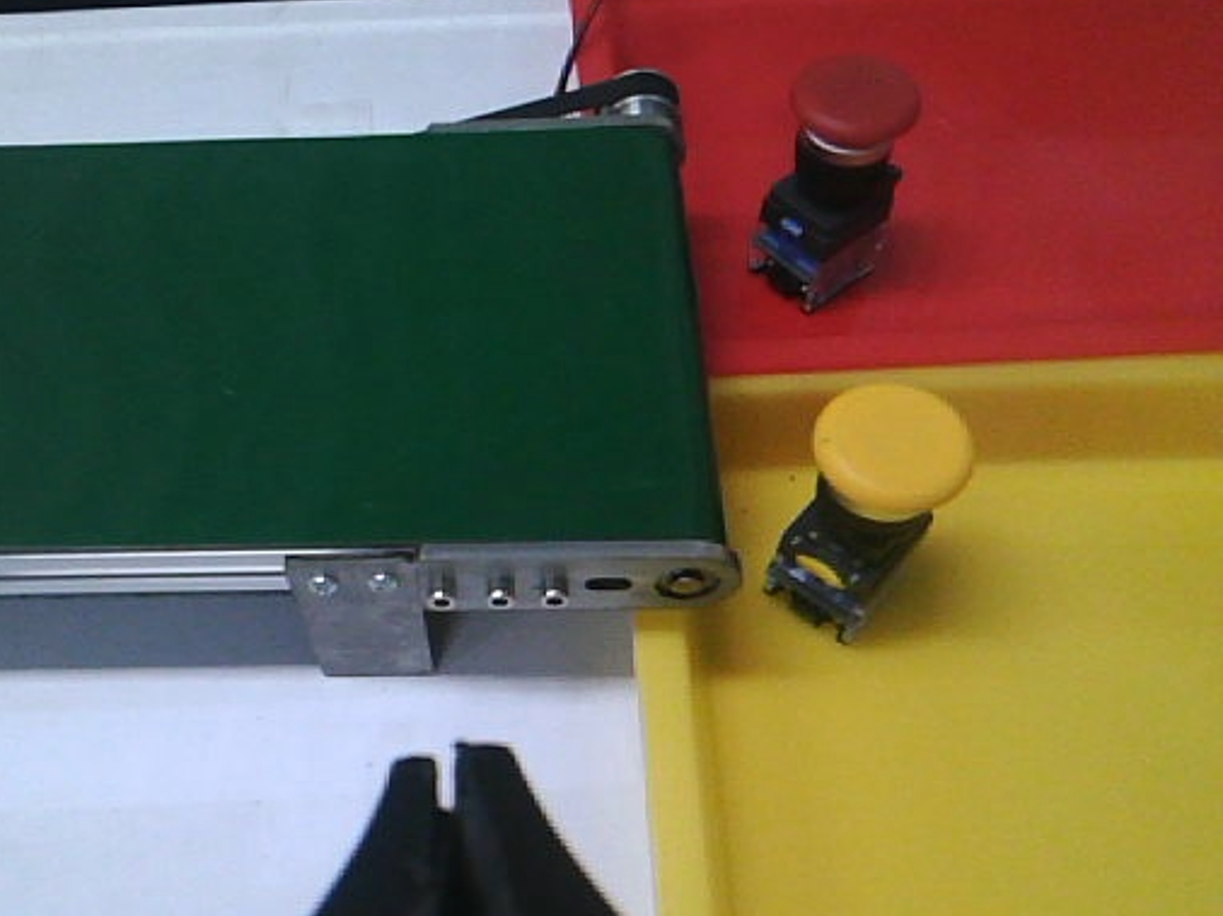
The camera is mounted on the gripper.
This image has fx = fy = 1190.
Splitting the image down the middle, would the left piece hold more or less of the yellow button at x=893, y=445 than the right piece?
Less
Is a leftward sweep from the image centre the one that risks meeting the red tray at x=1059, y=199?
No
